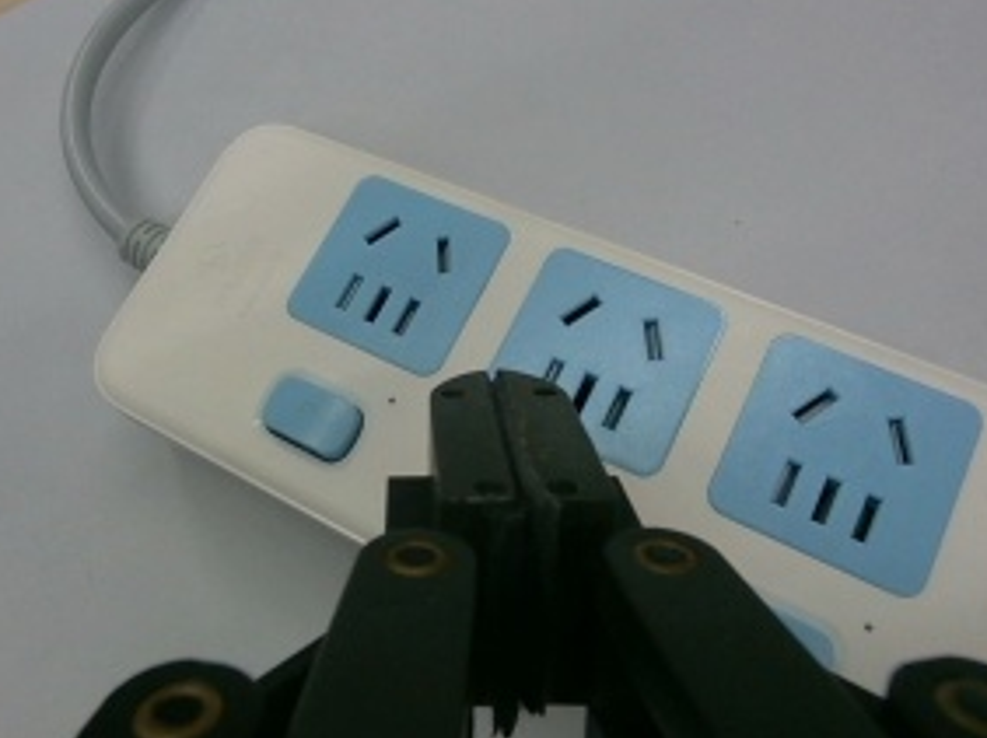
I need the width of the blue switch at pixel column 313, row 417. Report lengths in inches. 0.4
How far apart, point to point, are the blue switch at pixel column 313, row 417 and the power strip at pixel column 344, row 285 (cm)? 2.7
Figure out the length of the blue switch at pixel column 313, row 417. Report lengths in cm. 1.8
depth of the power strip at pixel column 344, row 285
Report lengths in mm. 147
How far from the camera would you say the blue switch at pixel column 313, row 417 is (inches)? 5.4
